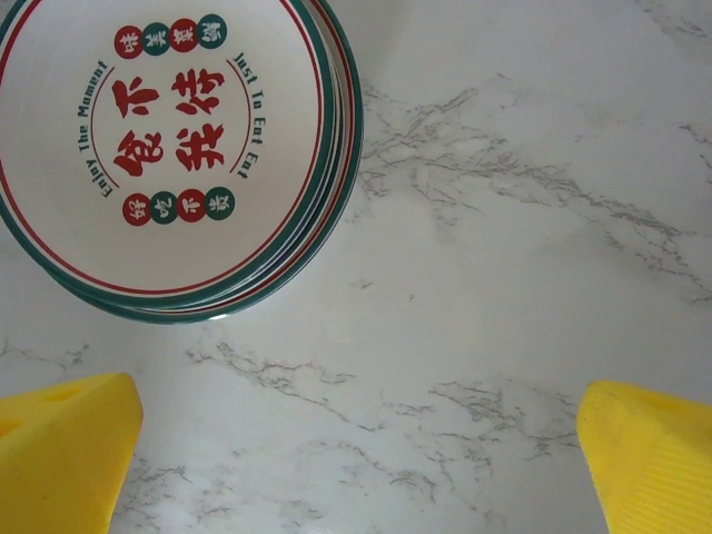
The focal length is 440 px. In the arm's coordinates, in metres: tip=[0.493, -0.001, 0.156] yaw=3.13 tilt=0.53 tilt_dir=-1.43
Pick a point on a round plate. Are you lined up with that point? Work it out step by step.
Round plate: pixel (151, 180)
Going straight down, the gripper lands at: (383, 323)
Error right in the image ~ -0.117 m
Error up in the image ~ 0.073 m
Image right, in the arm's axes = (cos(yaw), sin(yaw)) = (cos(3.13), sin(3.13)) = (-1.000, 0.012)
Image up, in the arm's axes = (-sin(yaw), cos(yaw)) = (-0.012, -1.000)
Move = error right * image right + error up * image up = -0.117 * (-1.000, 0.012) + 0.073 * (-0.012, -1.000) = (0.116, -0.074) m
Goal = tip + move = (0.493, -0.001) + (0.116, -0.074) = (0.609, -0.075) m
Distance to move = sqrt(0.116**2 + (-0.074)**2) = 0.138 m
Lined up (within 0.02 m)? 0.138 >= 0.02, so no
